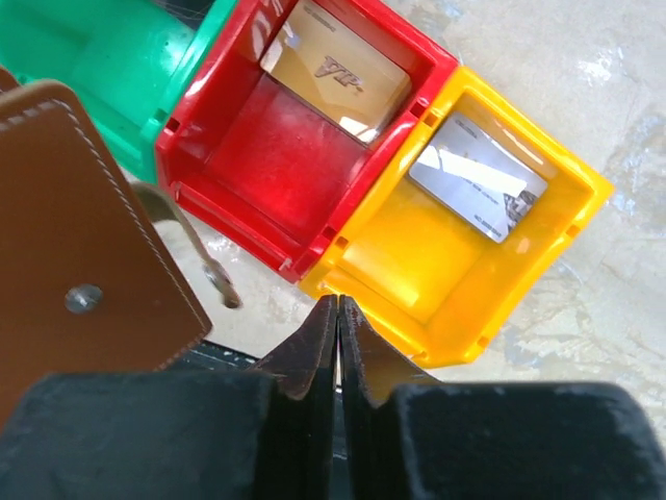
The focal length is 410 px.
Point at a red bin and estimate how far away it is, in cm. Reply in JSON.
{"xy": [251, 160], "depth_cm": 31.7}
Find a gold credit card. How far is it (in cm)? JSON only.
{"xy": [317, 57], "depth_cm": 27.2}
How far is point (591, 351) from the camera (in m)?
0.35
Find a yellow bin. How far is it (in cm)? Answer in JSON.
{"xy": [435, 285], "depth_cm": 33.4}
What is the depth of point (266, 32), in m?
0.26
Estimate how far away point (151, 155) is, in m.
0.25
